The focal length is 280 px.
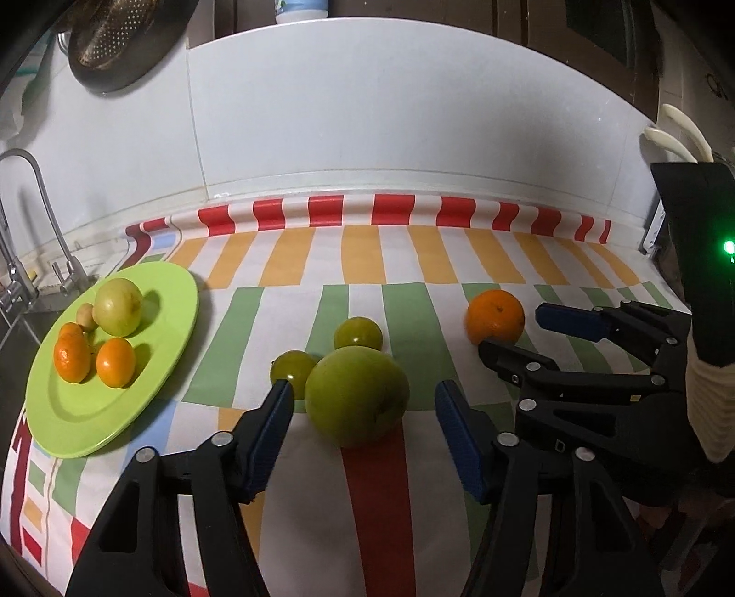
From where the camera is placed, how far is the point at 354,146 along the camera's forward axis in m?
0.272

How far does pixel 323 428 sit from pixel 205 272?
0.713 ft

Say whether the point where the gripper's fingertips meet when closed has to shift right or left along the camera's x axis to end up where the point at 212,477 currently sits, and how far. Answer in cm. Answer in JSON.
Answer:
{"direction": "left", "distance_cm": 4.0}

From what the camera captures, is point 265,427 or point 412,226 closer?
point 265,427

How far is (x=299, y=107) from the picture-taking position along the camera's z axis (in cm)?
23.6

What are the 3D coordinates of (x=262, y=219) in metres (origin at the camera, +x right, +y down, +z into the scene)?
(-0.117, -0.108, 0.300)

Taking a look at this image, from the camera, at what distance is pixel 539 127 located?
9.49 inches

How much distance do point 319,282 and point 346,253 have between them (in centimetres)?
5.0

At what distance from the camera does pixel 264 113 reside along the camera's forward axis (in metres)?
0.236

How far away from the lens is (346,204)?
29.1 cm

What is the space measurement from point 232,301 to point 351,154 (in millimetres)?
201

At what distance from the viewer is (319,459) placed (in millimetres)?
129

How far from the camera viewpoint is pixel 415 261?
0.852 feet

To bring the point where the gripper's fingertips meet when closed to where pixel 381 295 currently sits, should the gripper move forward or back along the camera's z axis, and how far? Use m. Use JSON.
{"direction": "forward", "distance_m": 0.092}

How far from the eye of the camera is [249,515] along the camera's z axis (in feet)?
0.340

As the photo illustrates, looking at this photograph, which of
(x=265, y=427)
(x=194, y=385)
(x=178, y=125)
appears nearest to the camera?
(x=265, y=427)

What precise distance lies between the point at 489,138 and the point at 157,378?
38.8 cm

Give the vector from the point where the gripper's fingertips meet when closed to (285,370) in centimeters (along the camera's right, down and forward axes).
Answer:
(-4.2, -0.4, 1.5)

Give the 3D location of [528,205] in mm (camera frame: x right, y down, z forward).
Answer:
(205, -133, 292)

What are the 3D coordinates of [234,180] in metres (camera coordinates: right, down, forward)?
(-0.156, -0.159, 0.288)

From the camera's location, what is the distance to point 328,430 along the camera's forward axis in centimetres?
11.5

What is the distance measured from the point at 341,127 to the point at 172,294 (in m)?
0.238

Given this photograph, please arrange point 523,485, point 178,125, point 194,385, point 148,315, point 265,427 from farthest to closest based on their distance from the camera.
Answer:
point 178,125, point 148,315, point 194,385, point 265,427, point 523,485

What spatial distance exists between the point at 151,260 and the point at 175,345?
20.9 centimetres

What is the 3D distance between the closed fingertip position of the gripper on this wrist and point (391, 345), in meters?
0.060

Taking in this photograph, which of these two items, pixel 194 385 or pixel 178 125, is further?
pixel 178 125

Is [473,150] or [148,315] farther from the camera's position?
[473,150]
